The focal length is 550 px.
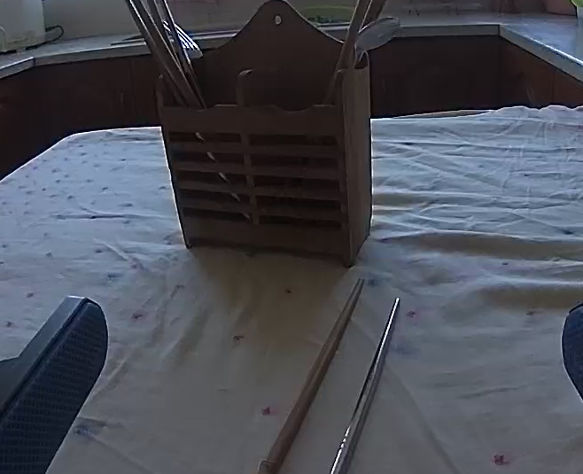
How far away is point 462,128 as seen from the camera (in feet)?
2.118

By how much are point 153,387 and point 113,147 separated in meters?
0.500

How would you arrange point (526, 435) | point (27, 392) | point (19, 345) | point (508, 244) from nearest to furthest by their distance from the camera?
point (27, 392), point (526, 435), point (19, 345), point (508, 244)

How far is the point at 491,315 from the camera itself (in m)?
0.315

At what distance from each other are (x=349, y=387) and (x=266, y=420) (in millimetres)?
47

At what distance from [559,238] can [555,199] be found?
0.081 metres

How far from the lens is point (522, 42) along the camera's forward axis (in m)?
1.083

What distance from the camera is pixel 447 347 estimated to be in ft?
0.974

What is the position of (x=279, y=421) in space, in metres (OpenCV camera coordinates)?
(-0.007, 0.092, 0.261)

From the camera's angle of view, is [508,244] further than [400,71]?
No

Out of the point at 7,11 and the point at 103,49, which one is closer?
the point at 103,49

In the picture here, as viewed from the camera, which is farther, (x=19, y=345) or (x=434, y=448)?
(x=19, y=345)

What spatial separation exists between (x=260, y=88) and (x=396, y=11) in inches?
59.94

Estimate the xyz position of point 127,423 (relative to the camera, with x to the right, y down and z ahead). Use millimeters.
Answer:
(-84, 98, 262)

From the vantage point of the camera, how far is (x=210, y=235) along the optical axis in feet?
1.410

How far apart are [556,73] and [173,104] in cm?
77.2

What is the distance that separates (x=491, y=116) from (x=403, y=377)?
1.634 ft

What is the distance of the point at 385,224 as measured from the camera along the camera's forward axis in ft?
1.447

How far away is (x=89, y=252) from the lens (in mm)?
440

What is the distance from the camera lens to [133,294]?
1.235 ft

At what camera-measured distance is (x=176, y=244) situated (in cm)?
44.7

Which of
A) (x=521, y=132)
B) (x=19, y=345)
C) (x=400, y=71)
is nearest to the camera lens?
(x=19, y=345)

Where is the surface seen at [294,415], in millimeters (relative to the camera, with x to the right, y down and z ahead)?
(1, 89, 261)
